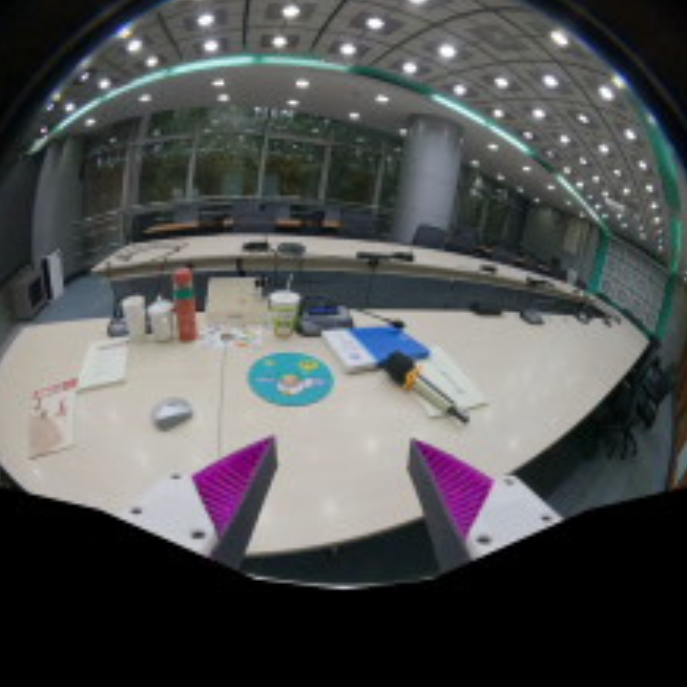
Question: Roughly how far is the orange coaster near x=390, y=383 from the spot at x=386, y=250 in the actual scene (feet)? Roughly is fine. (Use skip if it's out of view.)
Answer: skip

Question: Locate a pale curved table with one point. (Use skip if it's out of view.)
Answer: x=338, y=461

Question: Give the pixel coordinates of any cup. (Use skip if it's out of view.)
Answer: x=285, y=310

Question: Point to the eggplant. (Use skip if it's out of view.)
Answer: skip

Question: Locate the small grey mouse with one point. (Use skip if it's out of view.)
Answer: x=171, y=414

